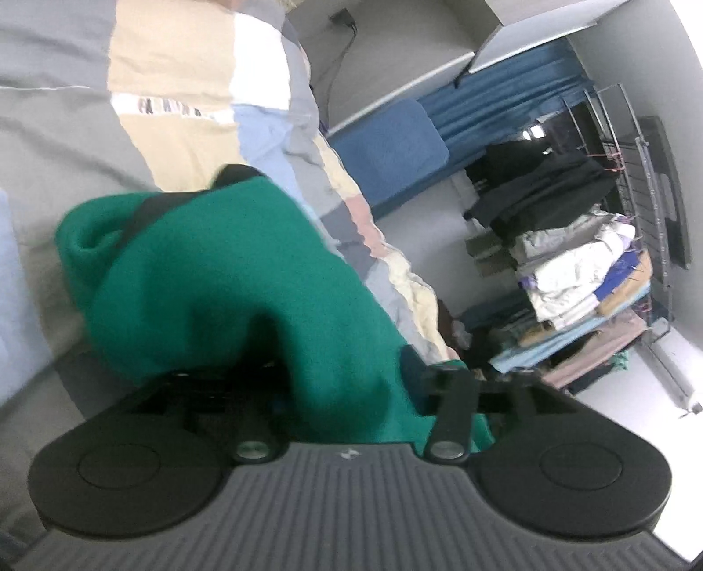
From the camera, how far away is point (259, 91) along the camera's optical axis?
21.14 inches

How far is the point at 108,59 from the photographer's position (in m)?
0.231

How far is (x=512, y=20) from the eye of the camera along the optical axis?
0.845 m

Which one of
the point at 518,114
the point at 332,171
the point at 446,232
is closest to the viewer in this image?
the point at 332,171

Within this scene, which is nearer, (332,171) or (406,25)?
(332,171)

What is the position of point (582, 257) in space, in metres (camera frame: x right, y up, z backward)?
(1.218, 0.101, -1.417)

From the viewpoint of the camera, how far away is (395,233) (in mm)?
2785

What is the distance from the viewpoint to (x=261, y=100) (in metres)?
0.550

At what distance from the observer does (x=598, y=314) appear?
5.323 feet

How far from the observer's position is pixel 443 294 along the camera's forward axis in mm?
2947

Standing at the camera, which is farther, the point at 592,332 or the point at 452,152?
the point at 452,152

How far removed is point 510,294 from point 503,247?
2.325 ft

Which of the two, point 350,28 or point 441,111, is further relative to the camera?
point 441,111

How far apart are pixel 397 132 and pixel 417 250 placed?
1399 mm

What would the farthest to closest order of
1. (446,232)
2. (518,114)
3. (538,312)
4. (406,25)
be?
(446,232) → (518,114) → (538,312) → (406,25)

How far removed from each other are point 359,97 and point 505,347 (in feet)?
5.859

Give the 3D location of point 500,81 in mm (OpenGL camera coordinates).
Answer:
(1188, 1549, -2082)

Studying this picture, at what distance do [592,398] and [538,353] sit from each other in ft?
3.620

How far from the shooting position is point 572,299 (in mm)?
1514

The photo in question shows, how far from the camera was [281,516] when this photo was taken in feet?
0.145

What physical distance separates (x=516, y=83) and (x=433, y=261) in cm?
172.1

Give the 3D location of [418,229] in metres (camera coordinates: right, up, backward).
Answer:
(0.570, 0.396, -2.753)

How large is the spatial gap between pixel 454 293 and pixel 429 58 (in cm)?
209.0
